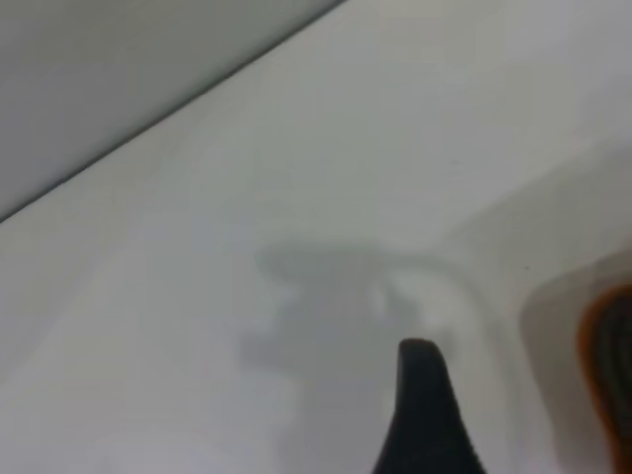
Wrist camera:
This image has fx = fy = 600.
i need the depth for the spot at (447, 443)
In cm, please. Roughly is fine. Digits only. 9
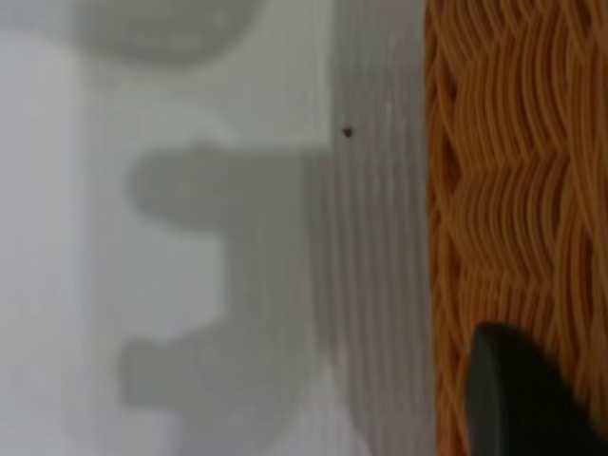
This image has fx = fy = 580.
i need the depth for the spot at (12, 323)
In cm, please. Roughly is fine. Digits only. 22
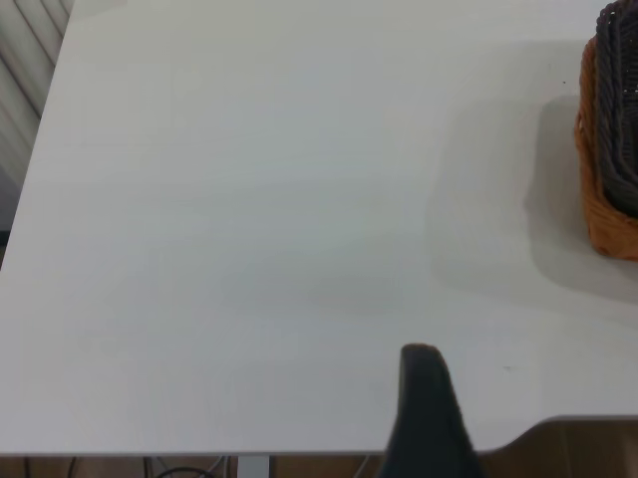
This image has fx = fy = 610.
i need the depth for the spot at (256, 161)
In cm, please. Roughly is fine. Digits only. 56
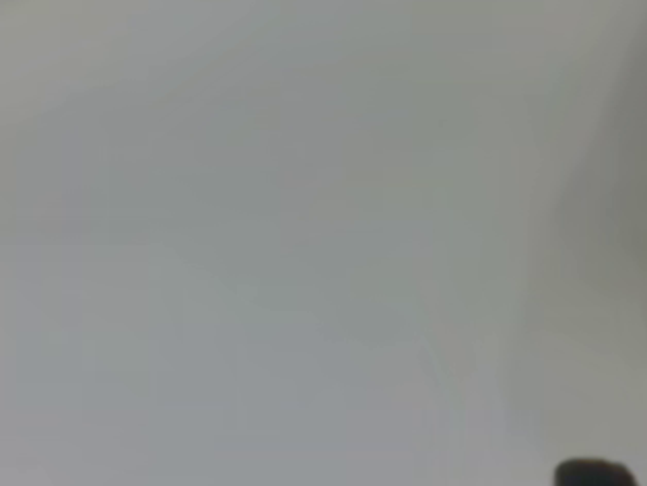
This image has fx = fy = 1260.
i need the depth for the spot at (520, 184)
In cm, please. Roughly is fine. Digits only. 53
